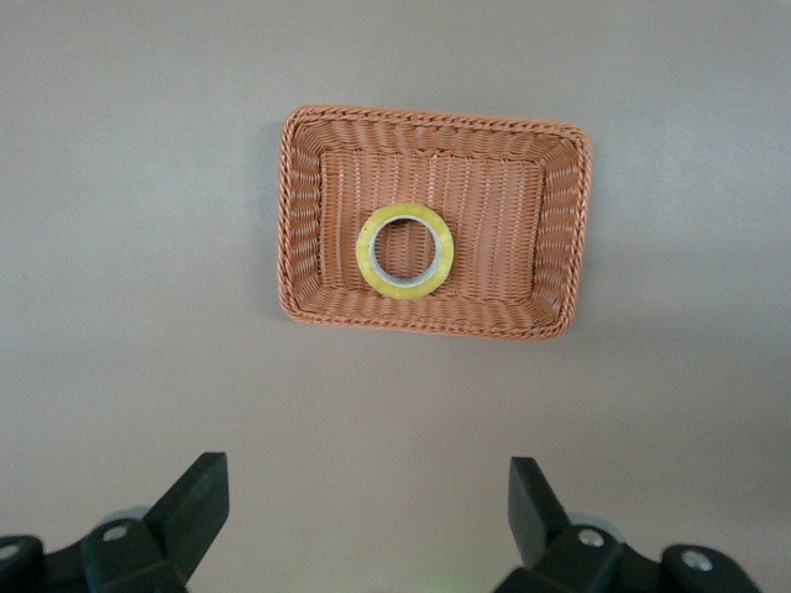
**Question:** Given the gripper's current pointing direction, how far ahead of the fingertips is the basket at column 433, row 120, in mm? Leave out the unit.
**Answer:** 383

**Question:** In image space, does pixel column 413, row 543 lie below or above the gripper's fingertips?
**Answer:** below

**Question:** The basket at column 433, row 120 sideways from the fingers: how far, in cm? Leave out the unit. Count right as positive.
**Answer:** 4.7

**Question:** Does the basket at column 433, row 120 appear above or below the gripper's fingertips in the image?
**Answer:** above

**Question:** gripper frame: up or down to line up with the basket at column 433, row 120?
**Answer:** up

